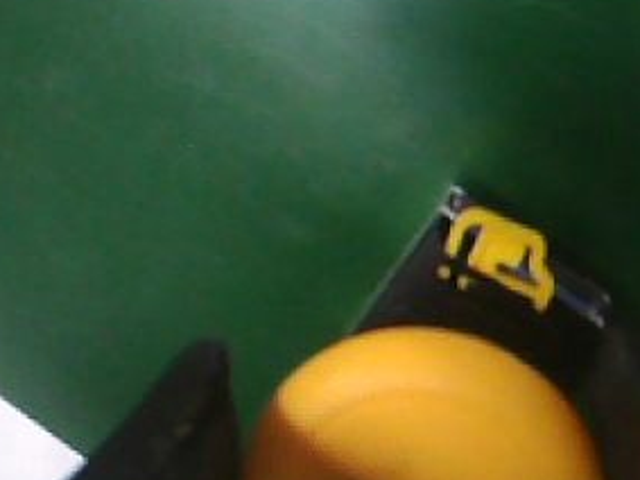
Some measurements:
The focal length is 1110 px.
The spot at pixel x=543, y=82 is at a depth of 6.8 inches.
The distance from the camera to the spot at pixel x=308, y=320 comes out to 7.5 inches.
The camera sees the spot at pixel x=286, y=84 at a depth of 7.1 inches.
The camera sees the spot at pixel x=93, y=193 at a depth of 7.6 inches.
Between the spot at pixel x=175, y=429 and the spot at pixel x=73, y=281, the one that lies farther from the camera is the spot at pixel x=73, y=281.
The camera is separated from the spot at pixel x=424, y=175 by 7.1 inches.
The distance of the spot at pixel x=93, y=193 from the spot at pixel x=543, y=82 is about 3.1 inches.
The estimated distance from the spot at pixel x=175, y=429 to the spot at pixel x=308, y=320 is 3.7 inches.
